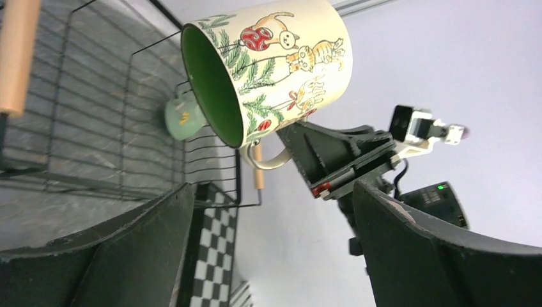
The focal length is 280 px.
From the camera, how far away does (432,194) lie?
0.973 feet

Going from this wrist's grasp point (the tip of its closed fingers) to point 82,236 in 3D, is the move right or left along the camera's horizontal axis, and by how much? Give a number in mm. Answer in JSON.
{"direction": "left", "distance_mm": 54}

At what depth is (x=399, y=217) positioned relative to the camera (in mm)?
94

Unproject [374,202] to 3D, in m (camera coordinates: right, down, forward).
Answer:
(0.041, 0.020, 0.115)

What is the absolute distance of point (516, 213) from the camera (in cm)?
63.6

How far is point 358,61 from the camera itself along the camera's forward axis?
2.439 feet

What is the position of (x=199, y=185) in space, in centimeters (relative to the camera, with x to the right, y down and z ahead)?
(-19.3, 7.8, 70.5)

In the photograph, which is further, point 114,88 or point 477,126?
point 477,126

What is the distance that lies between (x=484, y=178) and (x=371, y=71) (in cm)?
38.0

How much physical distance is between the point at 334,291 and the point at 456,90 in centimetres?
62.2

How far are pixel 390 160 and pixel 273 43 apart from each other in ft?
0.563

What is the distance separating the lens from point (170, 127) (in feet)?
1.920

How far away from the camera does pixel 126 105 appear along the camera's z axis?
536 millimetres

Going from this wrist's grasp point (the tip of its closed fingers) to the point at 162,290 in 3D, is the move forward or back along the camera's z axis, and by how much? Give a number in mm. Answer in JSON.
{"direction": "back", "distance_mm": 43}

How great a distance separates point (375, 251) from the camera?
0.115m

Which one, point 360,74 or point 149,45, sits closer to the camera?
point 149,45

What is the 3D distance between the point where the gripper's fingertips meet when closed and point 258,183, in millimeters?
448

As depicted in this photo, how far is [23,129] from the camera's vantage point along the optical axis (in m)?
0.362

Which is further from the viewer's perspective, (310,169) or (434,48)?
(434,48)

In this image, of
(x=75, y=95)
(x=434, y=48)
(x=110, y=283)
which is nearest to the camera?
(x=110, y=283)

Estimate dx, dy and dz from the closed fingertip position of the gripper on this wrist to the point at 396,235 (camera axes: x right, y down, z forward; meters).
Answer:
(0.043, 0.009, -0.055)

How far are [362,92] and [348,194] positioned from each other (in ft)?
1.687

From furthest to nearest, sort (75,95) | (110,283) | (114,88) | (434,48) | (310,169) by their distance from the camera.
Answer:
1. (434,48)
2. (114,88)
3. (75,95)
4. (310,169)
5. (110,283)

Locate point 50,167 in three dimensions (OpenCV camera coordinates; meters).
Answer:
(-0.318, 0.018, 0.386)

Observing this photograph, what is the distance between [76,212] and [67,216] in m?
0.015

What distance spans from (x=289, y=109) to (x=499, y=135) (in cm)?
67.5

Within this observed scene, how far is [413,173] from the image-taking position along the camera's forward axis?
706 millimetres
